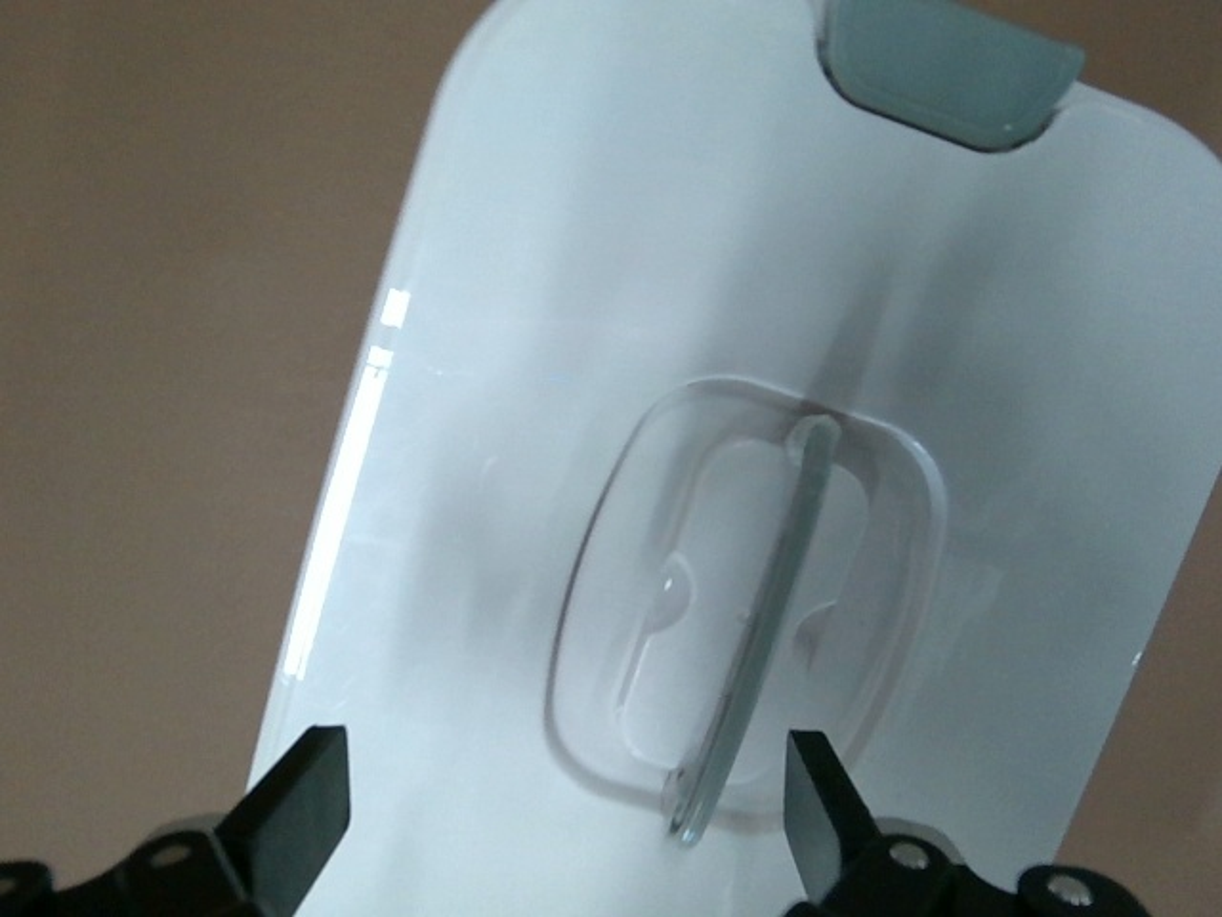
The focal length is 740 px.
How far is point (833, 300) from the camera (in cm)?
20.2
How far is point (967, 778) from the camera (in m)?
0.231
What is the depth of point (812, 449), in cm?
20.6
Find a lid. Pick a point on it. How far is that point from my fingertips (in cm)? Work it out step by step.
Where the fingertips would meet: pixel (570, 746), depth ≈ 16.4 cm
Lid: pixel (554, 383), depth ≈ 20.1 cm
Forward = object depth − fingertip depth = 20.1 − 16.4 = 3.7 cm
Right of the fingertips ≈ -0.7 cm
Down from the fingertips ≈ -8.5 cm
Straight-line distance = √(forward² + right² + down²) = √(3.7² + (-0.7)² + (-8.5)²) = 9.3 cm
